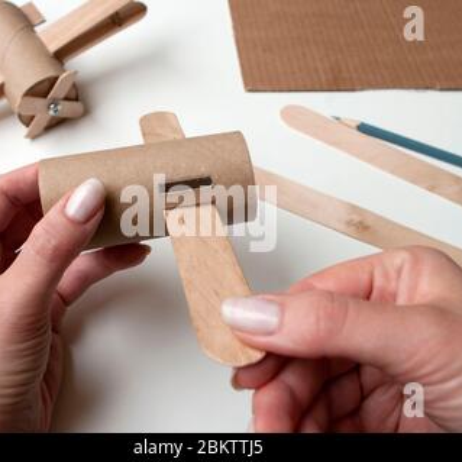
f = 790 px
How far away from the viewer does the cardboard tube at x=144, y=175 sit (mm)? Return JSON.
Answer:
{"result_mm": 369}
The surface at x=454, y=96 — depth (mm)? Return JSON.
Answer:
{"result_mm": 525}
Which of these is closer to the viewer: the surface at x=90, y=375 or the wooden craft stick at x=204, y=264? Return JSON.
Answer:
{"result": "wooden craft stick at x=204, y=264"}
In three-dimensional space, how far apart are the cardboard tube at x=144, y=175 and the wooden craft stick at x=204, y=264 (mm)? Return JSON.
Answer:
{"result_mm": 53}
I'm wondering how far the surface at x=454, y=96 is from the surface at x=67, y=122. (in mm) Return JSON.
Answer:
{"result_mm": 255}
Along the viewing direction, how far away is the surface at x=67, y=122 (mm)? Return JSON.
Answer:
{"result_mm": 506}
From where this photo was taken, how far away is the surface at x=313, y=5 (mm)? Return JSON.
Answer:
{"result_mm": 570}
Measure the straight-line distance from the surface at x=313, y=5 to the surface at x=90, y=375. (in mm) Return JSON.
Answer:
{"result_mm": 318}
